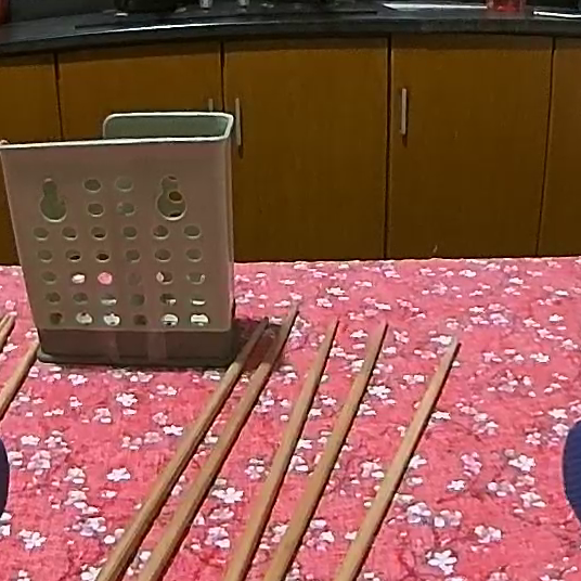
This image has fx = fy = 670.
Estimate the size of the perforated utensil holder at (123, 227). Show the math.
Physical size ≈ 15.7 cm
Opposite edges: (115, 115), (120, 365)
Apparent size = √((120 − 115)² + (365 − 115)²) = 250 px
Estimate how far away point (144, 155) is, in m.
0.353
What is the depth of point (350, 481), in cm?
30.6
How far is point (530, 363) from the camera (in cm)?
40.0
